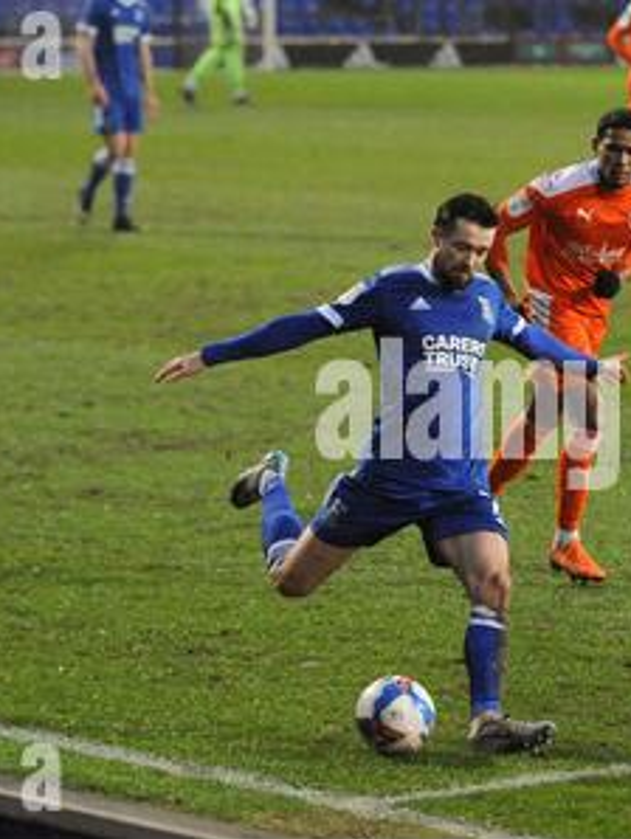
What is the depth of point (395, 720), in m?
10.73
